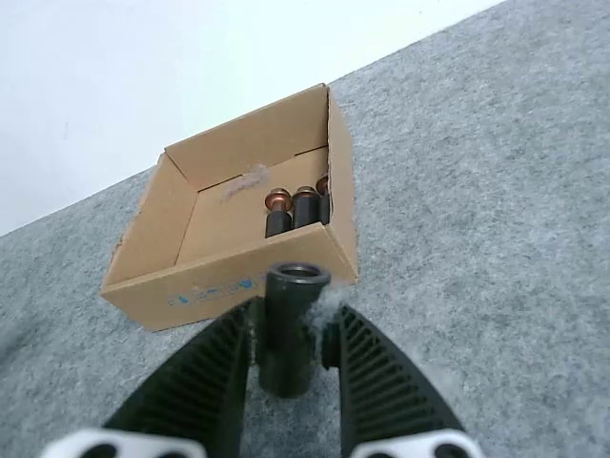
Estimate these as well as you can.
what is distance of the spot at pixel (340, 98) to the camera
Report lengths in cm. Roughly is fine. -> 39
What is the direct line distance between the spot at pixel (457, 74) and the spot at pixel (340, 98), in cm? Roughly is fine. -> 11
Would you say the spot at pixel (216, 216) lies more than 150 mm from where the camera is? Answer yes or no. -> Yes
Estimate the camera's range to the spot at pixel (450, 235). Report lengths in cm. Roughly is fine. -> 23
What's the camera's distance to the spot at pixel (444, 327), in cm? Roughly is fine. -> 20
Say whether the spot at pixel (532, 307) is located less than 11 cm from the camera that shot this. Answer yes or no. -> No
